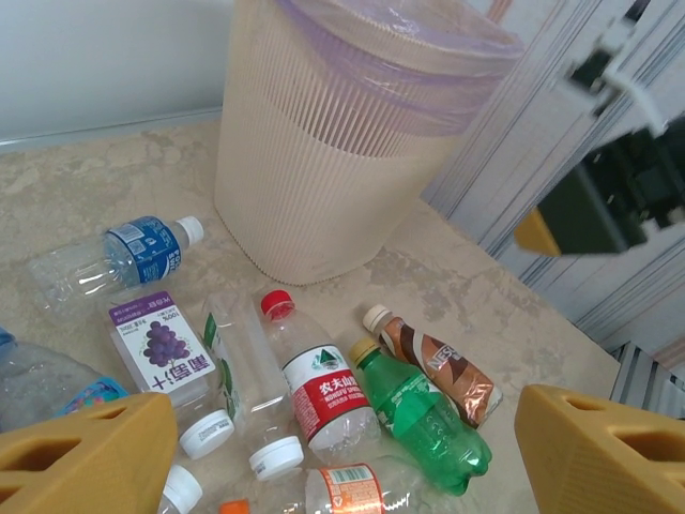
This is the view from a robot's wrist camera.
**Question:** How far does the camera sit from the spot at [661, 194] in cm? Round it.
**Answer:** 24 centimeters

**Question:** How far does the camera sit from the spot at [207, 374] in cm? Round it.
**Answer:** 34 centimeters

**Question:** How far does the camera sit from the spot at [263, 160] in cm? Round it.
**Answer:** 41 centimeters

